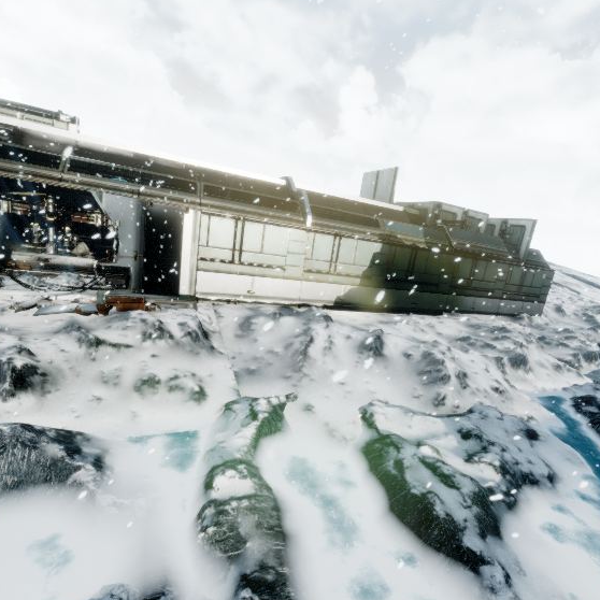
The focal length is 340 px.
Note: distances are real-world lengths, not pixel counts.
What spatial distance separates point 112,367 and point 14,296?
4.35 metres

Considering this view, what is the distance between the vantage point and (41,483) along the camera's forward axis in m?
4.44

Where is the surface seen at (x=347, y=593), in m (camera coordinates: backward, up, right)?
(-3.77, -3.37, 0.56)

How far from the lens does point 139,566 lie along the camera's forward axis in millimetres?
3660

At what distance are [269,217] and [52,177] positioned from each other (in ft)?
19.8

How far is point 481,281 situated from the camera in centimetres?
1589

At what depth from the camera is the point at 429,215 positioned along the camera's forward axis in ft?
55.0

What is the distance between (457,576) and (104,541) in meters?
4.18

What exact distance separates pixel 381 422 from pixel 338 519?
248cm

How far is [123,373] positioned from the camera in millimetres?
6760

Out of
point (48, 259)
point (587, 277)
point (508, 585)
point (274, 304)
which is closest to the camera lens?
point (508, 585)

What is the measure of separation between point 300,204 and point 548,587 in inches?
468

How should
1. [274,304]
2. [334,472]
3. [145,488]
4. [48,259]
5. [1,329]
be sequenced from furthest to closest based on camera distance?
[48,259], [274,304], [1,329], [334,472], [145,488]

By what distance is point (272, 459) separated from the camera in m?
5.79

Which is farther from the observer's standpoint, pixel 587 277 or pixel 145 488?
pixel 587 277

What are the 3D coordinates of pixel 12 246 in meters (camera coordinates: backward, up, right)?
(-15.83, 2.29, -12.52)

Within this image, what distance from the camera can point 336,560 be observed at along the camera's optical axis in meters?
4.13

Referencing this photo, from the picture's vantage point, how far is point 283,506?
4.57 m

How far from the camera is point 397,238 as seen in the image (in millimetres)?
14184

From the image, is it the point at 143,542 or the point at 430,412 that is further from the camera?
the point at 430,412

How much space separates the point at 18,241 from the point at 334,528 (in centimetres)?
1860

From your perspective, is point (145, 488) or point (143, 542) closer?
point (143, 542)

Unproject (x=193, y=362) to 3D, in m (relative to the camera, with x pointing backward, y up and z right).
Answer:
(-7.76, -1.42, -2.37)
